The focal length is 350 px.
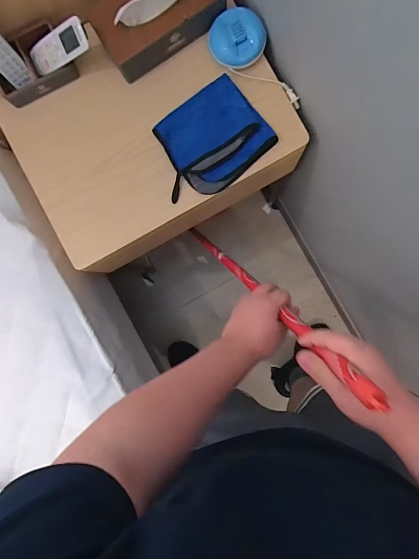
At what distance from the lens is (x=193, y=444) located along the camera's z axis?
0.39m

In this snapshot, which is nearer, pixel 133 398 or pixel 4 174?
pixel 133 398

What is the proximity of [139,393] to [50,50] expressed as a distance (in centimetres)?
67.9

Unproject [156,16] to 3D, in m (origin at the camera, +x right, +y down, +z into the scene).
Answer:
(-0.101, -0.501, 0.677)

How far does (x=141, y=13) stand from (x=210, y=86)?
180mm

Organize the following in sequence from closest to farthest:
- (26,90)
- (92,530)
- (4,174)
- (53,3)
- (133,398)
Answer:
(92,530), (133,398), (53,3), (26,90), (4,174)

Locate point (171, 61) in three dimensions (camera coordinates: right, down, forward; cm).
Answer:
(-7.8, -45.0, 73.1)

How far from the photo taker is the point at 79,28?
0.64m

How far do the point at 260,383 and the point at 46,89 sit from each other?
44.28 inches

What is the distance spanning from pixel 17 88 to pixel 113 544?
82.8 cm

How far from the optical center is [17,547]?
0.22 m

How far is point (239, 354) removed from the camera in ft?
1.59

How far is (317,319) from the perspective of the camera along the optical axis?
1.28 meters

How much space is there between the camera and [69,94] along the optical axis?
743 mm

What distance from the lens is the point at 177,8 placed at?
665 millimetres

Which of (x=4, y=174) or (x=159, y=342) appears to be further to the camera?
(x=159, y=342)

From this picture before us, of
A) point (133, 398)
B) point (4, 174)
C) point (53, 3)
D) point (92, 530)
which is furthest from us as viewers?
point (4, 174)

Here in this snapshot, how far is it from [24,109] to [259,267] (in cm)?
88.8

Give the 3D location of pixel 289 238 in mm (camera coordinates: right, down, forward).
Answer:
(300, -155, 1328)

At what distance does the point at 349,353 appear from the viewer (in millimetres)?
402

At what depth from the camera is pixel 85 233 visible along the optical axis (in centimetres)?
75.0

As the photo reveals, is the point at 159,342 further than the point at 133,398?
Yes

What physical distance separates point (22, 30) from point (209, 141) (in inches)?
15.91
